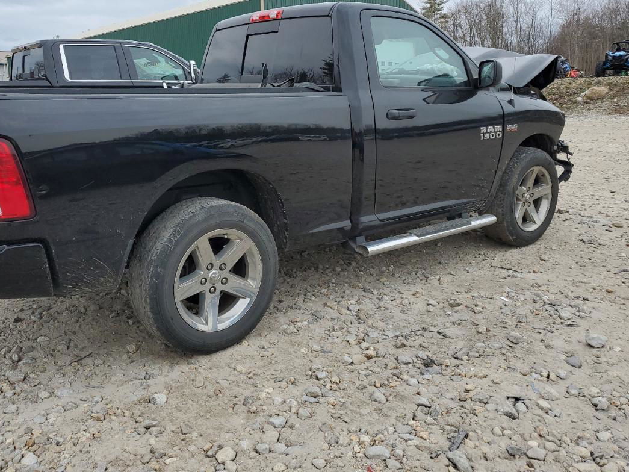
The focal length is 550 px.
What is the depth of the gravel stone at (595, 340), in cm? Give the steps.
Edges: (584, 339), (606, 343)
Real span ≈ 11.8 cm
Apparent span = √((606 - 584)² + (343 - 339)²) = 22 px
Distance from the camera = focal length · real span / apparent span = 550 · 11.8 / 22 = 295.0 cm
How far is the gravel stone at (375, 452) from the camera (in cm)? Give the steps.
Edges: (364, 451), (390, 453)
Real span ≈ 9.9 cm
Apparent span = √((390 - 364)² + (453 - 451)²) = 26 px
Distance from the camera = focal length · real span / apparent span = 550 · 9.9 / 26 = 209.4 cm
